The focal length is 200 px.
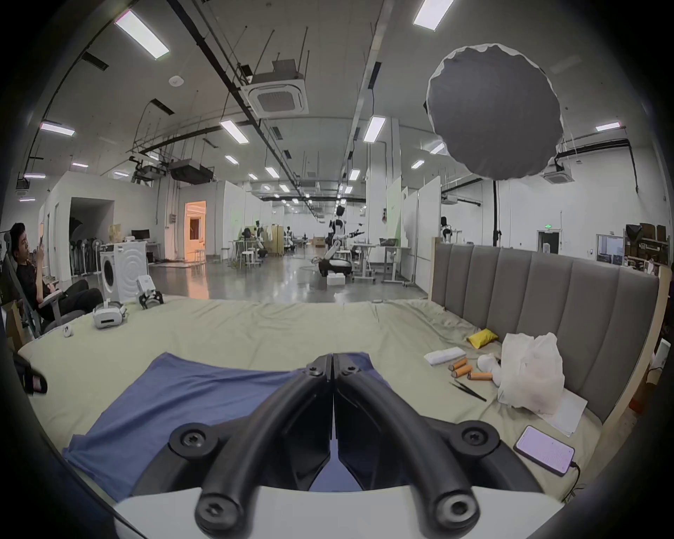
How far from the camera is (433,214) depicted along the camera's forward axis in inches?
102.24

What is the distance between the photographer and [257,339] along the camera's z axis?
643 millimetres

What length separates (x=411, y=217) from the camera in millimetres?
3640

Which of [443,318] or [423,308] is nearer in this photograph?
[443,318]

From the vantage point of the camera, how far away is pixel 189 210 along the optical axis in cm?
601.6

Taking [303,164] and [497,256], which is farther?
[303,164]

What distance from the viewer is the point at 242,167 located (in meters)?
6.57

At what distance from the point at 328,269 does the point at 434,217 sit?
2341 mm

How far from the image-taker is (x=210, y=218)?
608.5 cm

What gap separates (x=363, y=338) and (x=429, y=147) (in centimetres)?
767.9

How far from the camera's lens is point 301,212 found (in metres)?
7.27

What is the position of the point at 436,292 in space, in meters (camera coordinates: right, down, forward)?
(0.562, 0.129, 1.036)

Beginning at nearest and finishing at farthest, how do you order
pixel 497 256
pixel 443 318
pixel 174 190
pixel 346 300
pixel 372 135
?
1. pixel 497 256
2. pixel 443 318
3. pixel 346 300
4. pixel 372 135
5. pixel 174 190

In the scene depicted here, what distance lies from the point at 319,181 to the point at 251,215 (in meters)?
3.01

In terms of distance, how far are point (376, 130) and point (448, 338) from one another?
15.295 ft

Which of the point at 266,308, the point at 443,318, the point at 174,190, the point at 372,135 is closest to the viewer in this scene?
the point at 443,318

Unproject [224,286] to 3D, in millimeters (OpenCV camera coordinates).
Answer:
(-2146, 306, 3392)

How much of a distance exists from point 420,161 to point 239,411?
333.96 inches

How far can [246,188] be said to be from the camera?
7.14 metres

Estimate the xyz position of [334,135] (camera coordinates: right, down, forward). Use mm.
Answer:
(-106, -4708, 5962)

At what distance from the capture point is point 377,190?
18.997 ft

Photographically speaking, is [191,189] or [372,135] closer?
[372,135]

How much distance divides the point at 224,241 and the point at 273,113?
15.691 feet
